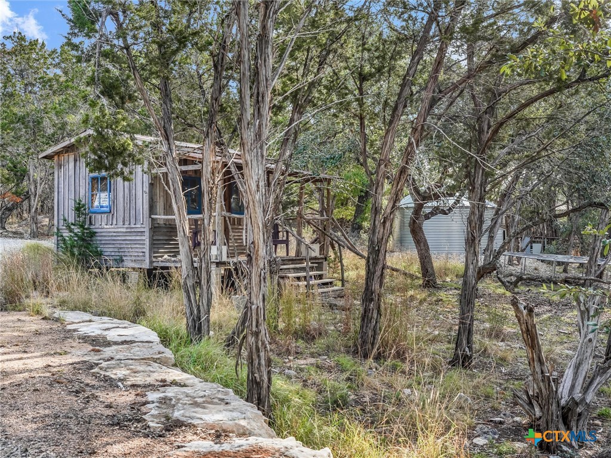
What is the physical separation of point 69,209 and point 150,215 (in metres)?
3.62

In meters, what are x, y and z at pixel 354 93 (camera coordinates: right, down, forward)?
(0.78, -2.16, 7.76)

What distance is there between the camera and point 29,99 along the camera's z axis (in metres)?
19.7

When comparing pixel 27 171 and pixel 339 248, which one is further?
pixel 27 171

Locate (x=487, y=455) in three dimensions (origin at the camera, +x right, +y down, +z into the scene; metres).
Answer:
(1.45, 1.80, 3.87)

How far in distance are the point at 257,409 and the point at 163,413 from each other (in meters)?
0.61

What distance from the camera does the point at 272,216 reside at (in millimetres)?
5086

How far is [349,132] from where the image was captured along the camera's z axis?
1014 centimetres

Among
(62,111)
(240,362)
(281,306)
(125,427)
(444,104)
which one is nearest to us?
(125,427)

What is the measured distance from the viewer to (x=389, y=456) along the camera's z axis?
336 cm

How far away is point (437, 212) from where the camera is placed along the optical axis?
12070mm

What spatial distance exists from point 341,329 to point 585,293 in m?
4.48

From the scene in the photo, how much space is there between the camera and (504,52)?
5863 millimetres

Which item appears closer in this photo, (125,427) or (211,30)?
(125,427)

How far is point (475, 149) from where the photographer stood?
7824 mm

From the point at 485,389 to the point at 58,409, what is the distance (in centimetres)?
430

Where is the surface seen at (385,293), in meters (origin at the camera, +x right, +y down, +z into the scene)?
(1.53, 1.23, 9.34)

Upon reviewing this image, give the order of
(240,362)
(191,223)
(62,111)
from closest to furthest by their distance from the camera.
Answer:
(240,362)
(191,223)
(62,111)

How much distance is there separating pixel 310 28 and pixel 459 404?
4.51 meters

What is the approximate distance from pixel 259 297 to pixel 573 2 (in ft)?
15.5

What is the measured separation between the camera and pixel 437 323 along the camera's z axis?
841 cm

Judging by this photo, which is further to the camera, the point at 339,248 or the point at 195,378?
the point at 339,248

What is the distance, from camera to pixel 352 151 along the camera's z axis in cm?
1059
